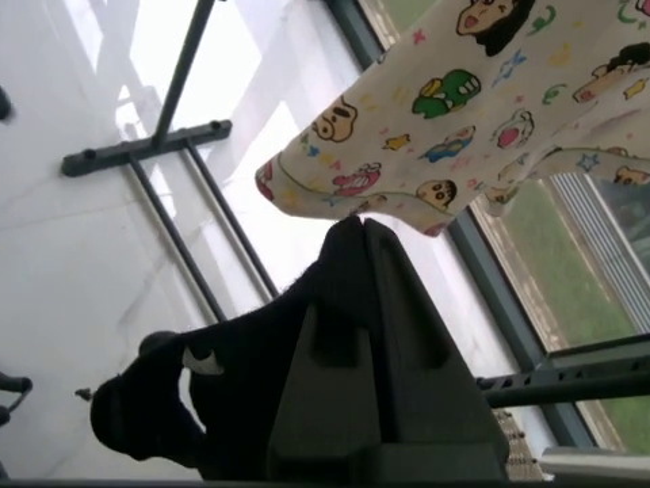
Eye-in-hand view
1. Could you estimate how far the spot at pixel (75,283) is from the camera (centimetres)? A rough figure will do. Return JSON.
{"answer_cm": 81}
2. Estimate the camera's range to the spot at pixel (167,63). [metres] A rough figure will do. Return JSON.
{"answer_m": 1.09}
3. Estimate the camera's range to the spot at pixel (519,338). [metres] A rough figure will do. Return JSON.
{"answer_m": 1.31}
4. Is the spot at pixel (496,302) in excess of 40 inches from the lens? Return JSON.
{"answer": true}
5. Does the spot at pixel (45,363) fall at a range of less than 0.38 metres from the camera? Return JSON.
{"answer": false}
